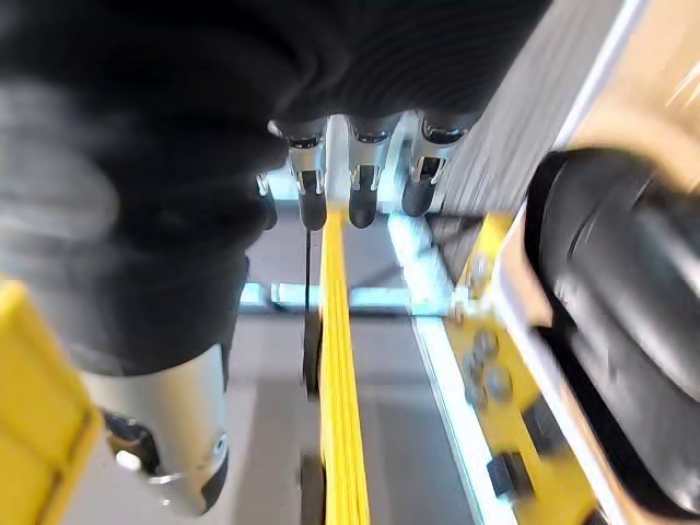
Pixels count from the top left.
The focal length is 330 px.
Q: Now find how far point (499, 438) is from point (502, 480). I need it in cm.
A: 9.2
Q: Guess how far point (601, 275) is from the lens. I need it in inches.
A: 13.6
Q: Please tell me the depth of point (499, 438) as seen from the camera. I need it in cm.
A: 81.9
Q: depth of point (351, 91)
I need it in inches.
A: 2.4
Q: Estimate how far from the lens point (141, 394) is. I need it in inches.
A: 3.1
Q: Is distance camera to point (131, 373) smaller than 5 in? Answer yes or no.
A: yes
